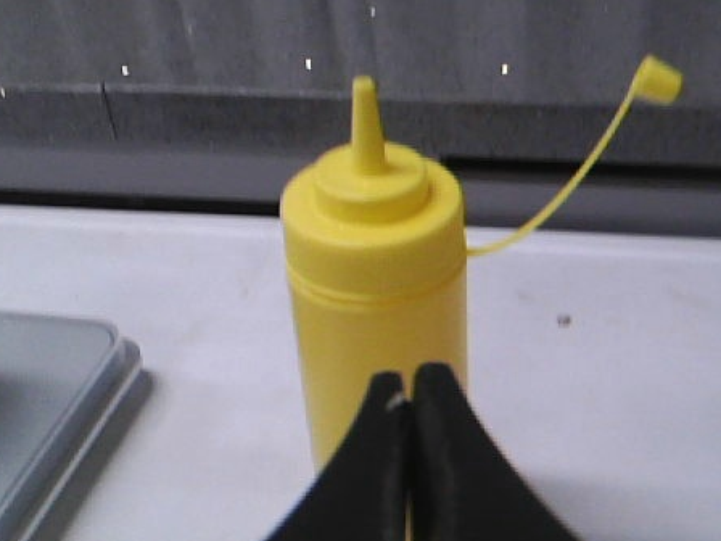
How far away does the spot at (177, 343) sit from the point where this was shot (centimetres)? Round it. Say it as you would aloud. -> Forty-seven centimetres
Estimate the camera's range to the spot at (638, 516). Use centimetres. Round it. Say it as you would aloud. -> Thirty-five centimetres
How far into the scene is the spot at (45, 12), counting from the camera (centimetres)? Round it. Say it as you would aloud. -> Sixty-seven centimetres
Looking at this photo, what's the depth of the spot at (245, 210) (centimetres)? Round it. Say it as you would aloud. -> Fifty-nine centimetres
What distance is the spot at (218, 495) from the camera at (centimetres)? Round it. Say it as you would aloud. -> Thirty-eight centimetres
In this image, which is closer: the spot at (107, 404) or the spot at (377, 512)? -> The spot at (377, 512)
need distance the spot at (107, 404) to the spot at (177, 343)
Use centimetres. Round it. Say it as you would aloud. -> Seven centimetres
